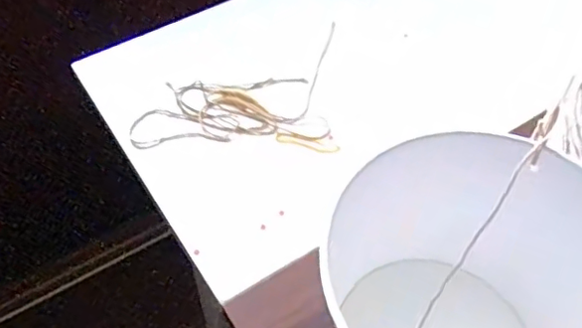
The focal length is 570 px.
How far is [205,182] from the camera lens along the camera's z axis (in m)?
0.462

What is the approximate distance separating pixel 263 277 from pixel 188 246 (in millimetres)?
61

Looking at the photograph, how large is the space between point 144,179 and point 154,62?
13.7 cm

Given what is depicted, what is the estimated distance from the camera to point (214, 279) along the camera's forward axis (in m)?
0.404

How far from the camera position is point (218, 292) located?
397 millimetres

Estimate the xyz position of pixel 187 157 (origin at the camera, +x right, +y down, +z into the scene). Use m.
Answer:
(-0.089, -0.006, 0.476)

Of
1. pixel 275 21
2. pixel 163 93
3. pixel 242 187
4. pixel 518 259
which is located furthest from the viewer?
pixel 275 21

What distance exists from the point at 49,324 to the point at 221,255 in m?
0.132

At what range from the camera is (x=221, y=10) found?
58.5cm

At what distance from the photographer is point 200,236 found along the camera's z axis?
0.428 metres

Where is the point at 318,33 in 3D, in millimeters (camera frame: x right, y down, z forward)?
(27, -133, 575)

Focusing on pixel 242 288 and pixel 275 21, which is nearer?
pixel 242 288

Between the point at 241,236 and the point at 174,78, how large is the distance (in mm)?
185

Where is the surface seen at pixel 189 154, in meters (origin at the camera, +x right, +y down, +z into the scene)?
(-0.087, -0.008, 0.478)

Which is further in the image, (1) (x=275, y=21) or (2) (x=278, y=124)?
(1) (x=275, y=21)

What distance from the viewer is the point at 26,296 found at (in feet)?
1.275

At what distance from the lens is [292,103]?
514 mm

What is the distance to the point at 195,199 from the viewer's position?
451 mm

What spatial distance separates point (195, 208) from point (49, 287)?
120mm

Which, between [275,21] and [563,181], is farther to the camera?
[275,21]

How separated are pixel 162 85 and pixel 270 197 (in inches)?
6.35

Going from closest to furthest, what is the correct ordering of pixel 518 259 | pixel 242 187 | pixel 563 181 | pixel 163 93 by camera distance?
pixel 563 181 < pixel 518 259 < pixel 242 187 < pixel 163 93

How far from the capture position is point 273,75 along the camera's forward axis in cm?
53.4
